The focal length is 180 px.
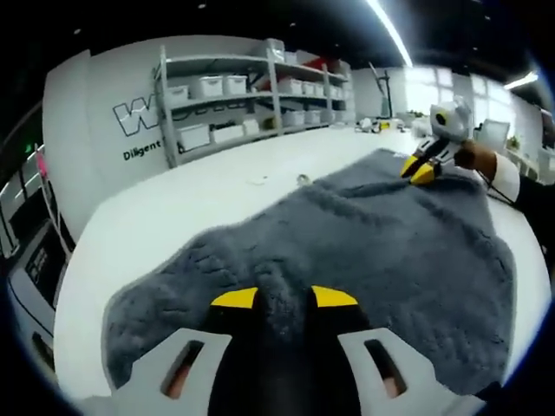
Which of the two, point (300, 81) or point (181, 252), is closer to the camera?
point (181, 252)

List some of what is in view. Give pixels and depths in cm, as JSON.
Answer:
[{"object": "grey fluffy towel", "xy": [373, 251], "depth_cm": 15.4}, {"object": "white table", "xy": [165, 225], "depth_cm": 26.2}]

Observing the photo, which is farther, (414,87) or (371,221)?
(414,87)

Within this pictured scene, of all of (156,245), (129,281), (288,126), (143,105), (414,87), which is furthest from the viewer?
(414,87)

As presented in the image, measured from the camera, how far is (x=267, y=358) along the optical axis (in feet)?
0.278

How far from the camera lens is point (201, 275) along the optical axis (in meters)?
0.157

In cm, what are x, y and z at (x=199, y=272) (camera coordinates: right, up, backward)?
(-7.9, -6.4, -16.0)

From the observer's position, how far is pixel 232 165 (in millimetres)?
561

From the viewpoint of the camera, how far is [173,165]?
2002mm

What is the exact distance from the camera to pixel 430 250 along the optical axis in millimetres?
135

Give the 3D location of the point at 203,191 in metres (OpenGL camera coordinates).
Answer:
(-0.168, 0.032, -0.377)

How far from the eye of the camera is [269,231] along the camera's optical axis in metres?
0.207

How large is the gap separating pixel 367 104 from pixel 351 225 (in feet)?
20.196

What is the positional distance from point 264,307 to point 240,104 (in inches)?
120.12

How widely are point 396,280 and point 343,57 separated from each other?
5.856 meters

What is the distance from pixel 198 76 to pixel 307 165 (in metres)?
2.553

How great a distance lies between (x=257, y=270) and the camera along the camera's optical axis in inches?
6.14

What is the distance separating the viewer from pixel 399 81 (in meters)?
3.853
